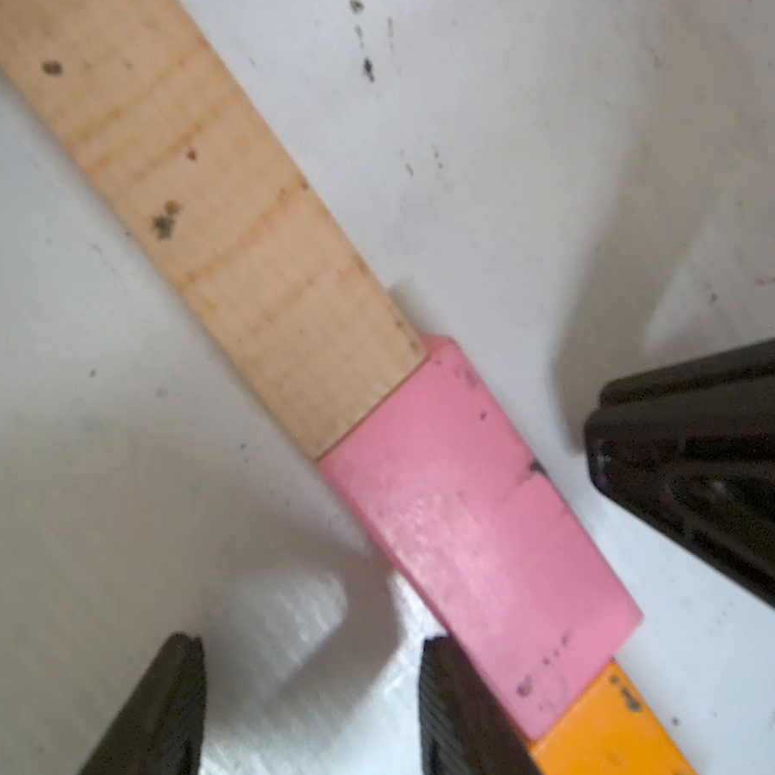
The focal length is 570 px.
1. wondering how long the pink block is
approximately 0.059 meters
